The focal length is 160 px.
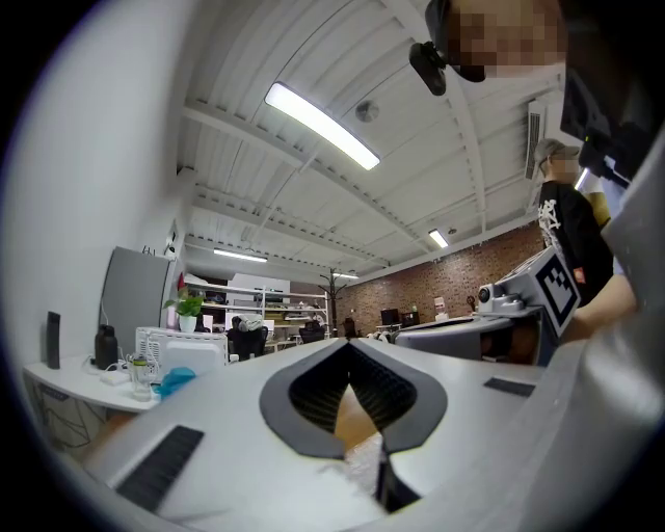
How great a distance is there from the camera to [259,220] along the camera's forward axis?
2.46 metres

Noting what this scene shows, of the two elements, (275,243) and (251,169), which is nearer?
(251,169)

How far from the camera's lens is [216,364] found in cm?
51.2

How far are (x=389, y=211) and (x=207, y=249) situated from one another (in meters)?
3.89

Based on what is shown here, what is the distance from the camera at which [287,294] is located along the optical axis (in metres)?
3.71

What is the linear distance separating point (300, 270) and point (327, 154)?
11.472ft

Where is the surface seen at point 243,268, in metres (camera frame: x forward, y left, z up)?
(3.516, 2.493, -0.194)

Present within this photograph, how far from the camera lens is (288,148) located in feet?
4.59

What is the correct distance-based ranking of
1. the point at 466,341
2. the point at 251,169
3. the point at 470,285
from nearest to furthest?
the point at 466,341 → the point at 251,169 → the point at 470,285

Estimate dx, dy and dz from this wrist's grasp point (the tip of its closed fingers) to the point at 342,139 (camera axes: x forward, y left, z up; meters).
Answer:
(1.020, 0.020, 1.076)

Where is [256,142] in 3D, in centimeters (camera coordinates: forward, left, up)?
(118.4, 84.5, 114.0)

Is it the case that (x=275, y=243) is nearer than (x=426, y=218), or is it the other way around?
(x=426, y=218)

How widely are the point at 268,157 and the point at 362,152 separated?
3.636ft

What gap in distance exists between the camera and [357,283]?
525.5cm

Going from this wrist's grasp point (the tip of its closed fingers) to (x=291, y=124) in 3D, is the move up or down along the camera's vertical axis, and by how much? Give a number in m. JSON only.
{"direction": "up", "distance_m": 1.420}

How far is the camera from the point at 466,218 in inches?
114.34

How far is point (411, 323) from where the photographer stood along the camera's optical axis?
386.2cm

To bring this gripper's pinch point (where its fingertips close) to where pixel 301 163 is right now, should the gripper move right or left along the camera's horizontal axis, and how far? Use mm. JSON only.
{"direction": "left", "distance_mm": 461}

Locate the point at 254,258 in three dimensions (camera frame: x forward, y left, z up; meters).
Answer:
(3.000, 1.866, 0.055)

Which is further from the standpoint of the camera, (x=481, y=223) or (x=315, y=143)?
(x=481, y=223)

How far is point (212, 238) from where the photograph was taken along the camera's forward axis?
2.83 metres

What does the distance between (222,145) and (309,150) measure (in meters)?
1.00

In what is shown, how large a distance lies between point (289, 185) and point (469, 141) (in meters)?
2.31

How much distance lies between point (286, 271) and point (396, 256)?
3183 mm

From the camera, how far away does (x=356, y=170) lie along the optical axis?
1870 mm

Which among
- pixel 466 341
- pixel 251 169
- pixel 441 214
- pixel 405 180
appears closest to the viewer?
pixel 466 341

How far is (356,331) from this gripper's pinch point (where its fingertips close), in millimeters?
5542
